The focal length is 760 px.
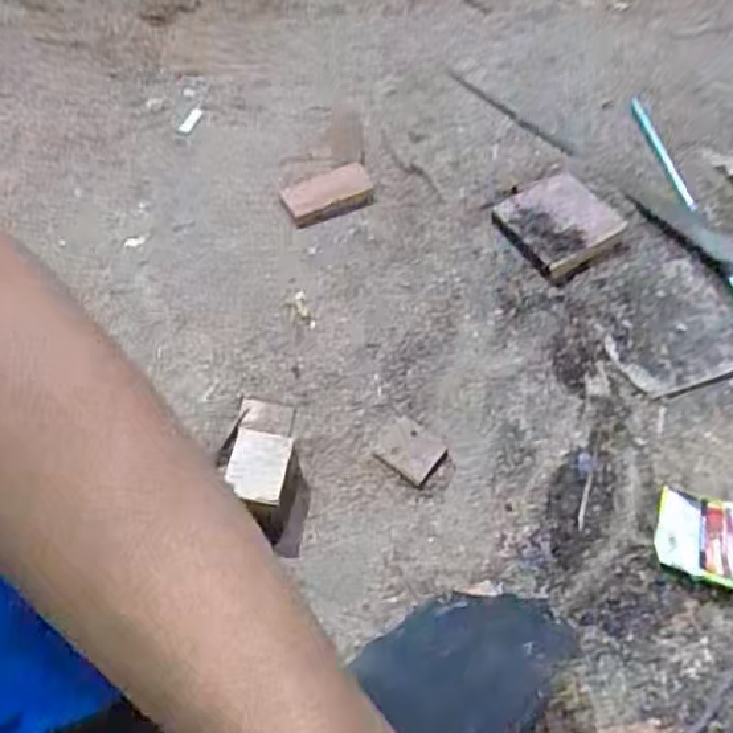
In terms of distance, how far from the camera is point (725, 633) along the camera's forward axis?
1.467ft

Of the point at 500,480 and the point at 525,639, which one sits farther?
the point at 500,480

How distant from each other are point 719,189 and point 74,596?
0.62 meters

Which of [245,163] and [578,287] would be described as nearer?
[578,287]

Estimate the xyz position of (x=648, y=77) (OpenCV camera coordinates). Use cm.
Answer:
(29.5, -30.2, 79.7)

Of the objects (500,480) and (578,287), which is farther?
(578,287)

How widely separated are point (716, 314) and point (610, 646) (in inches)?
10.83

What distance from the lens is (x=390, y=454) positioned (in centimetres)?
51.3

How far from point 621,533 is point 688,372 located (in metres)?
0.14

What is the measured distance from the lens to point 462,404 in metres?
0.55

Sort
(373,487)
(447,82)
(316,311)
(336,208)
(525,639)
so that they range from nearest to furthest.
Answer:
(525,639)
(373,487)
(316,311)
(336,208)
(447,82)

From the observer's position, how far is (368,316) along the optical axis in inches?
23.16

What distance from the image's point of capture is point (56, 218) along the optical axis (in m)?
0.69

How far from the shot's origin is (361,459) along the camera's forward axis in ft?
1.69

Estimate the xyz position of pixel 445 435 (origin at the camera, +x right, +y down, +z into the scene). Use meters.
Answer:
(0.054, 0.048, 0.524)

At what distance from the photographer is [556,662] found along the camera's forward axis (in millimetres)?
390

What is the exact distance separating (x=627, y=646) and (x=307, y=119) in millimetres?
558

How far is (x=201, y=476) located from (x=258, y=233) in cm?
44.8

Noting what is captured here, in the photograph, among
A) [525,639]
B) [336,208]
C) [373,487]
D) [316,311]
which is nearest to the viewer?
[525,639]

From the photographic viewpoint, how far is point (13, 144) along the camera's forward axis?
784 millimetres

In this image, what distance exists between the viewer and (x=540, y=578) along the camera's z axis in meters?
0.47

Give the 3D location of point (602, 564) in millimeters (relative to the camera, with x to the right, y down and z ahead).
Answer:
(146, 122, 471)

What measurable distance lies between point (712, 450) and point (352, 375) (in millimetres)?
254
